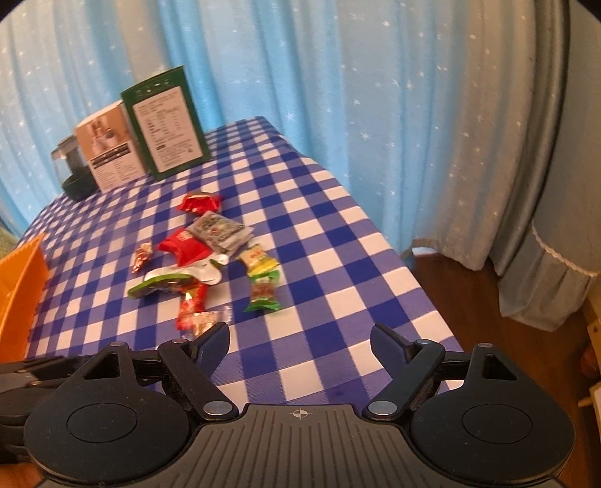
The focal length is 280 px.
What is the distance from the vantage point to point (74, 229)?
449 millimetres

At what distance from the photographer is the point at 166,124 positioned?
17.21 inches

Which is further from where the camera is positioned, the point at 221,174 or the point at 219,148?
the point at 219,148

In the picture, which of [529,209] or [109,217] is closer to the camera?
[109,217]

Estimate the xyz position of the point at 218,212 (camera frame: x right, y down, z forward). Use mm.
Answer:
(-114, -67, 381)

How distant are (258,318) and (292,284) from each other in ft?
0.155

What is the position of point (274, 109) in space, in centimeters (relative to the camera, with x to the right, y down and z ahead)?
(-7.3, -43.8, 73.1)

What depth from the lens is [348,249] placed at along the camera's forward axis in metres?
0.289

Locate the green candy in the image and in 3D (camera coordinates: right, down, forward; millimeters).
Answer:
[262,293], at (-33, 29, 249)

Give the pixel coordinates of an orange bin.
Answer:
(22,285)

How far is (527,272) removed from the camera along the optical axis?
2.717 ft

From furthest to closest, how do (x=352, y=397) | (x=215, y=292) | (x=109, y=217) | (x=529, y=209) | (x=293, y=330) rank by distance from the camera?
(x=529, y=209), (x=109, y=217), (x=215, y=292), (x=293, y=330), (x=352, y=397)

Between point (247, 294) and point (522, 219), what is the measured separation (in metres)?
1.107

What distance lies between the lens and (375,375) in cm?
19.2

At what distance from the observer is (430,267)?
3.951 ft

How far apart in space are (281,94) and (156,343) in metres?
0.750

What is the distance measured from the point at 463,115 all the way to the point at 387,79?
1.096ft

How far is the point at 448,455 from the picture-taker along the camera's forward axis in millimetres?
38

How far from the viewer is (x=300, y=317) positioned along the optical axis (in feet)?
0.787
